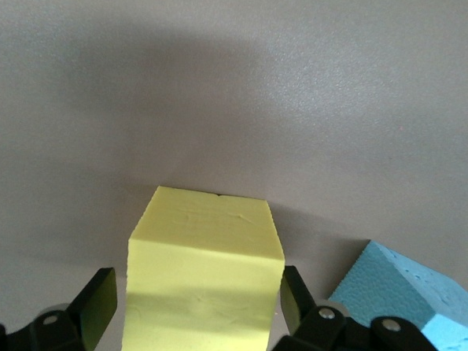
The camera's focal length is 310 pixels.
If a scanner bar swept this photo starting at its right side, which would it pass over sooner, the light blue block seen at (x=385, y=284) or the yellow foam cube seen at (x=206, y=258)?
The light blue block.
To widen the gap between the light blue block seen at (x=385, y=284) and the yellow foam cube seen at (x=206, y=258), which way in the picture should the light blue block seen at (x=385, y=284) be slid, right or left?
Right.
